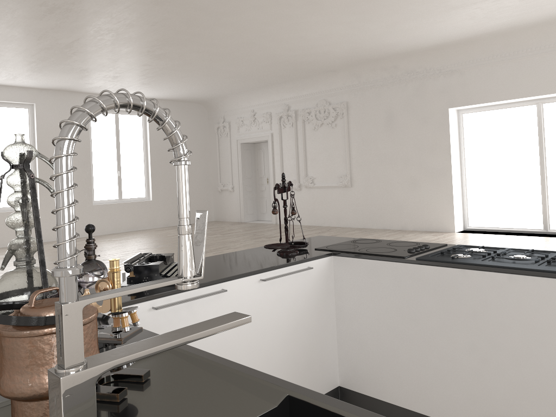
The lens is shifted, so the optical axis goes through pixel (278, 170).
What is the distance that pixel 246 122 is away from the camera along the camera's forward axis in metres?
14.5

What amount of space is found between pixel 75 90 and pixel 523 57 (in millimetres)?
10426

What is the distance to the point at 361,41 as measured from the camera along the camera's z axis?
9.07 meters

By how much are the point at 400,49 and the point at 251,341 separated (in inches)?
336

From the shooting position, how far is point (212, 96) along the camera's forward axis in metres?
14.4

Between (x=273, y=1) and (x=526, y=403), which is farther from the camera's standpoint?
(x=273, y=1)

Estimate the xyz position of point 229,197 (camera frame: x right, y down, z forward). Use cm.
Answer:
(-151, 86, 1509)

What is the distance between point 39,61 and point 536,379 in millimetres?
9802

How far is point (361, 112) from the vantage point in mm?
11541

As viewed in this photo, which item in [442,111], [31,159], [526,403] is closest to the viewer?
[31,159]

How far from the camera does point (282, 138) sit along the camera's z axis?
13431 mm

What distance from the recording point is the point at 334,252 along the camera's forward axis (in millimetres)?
2835

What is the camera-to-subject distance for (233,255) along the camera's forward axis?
9.50 feet

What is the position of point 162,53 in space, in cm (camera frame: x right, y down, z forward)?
(-222, -224, 923)

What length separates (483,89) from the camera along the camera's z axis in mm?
9520

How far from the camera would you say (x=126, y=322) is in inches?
41.9

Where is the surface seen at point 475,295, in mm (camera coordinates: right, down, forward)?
(923, 584, 2244)

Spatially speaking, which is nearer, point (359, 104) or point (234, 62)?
point (234, 62)

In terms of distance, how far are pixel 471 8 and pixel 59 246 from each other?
8115mm

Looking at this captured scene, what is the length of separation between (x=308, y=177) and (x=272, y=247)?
1015 cm

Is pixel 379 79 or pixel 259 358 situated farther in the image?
pixel 379 79

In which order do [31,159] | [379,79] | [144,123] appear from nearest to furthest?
[31,159] < [379,79] < [144,123]

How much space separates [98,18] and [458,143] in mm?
7464
